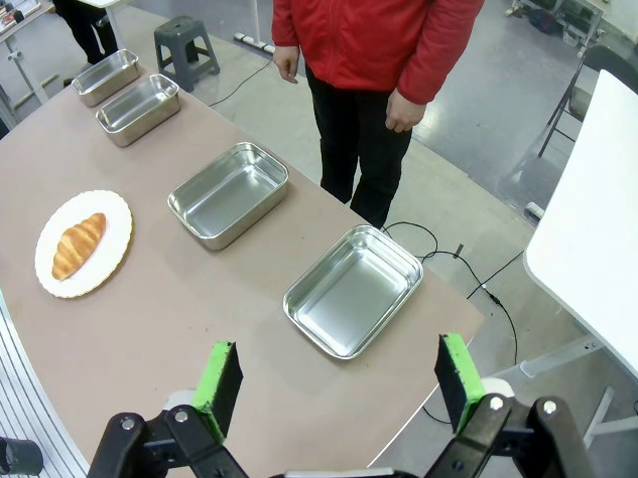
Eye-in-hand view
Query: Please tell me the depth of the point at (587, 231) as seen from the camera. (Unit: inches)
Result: About 24.1 inches.
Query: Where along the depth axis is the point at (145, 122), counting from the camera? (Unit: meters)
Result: About 0.688 meters.
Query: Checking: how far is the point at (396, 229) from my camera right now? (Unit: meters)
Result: About 1.657 meters.
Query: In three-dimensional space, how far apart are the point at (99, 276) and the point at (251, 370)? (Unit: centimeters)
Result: About 30.7 centimeters.
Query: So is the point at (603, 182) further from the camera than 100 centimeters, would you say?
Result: No.
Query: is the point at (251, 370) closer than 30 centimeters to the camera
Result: No.
